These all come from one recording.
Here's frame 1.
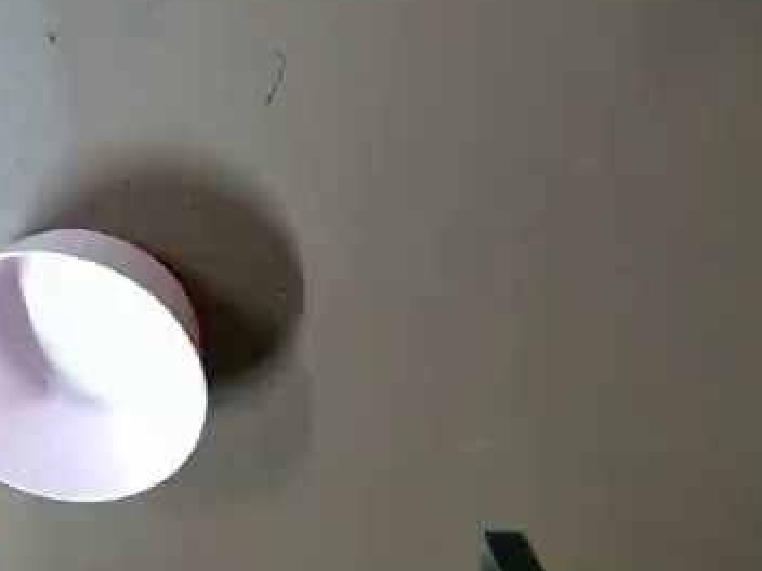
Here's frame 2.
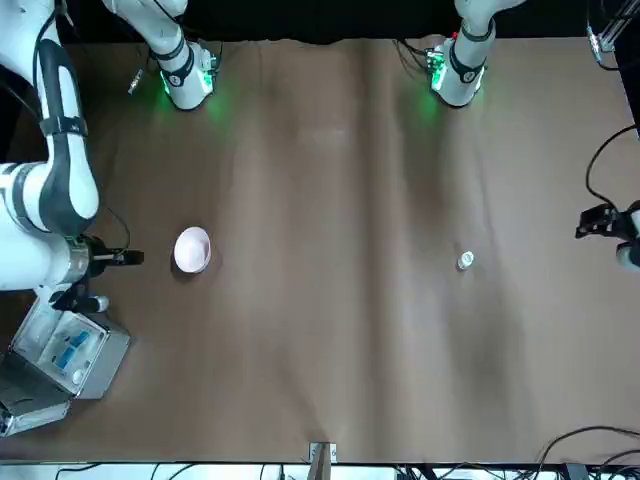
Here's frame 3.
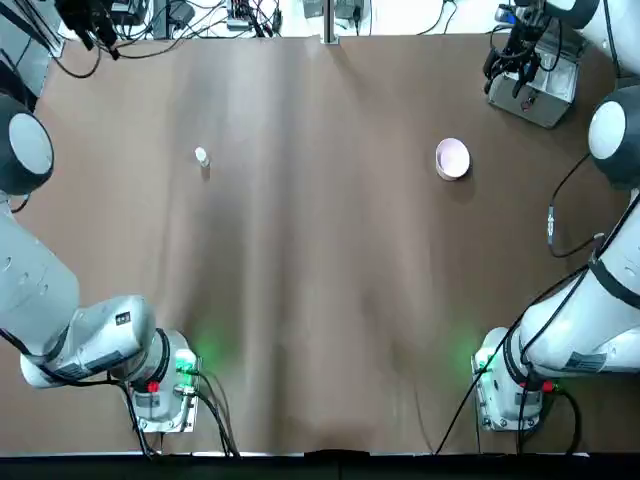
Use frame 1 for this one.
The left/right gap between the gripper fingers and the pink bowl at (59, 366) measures 0.101 m left.
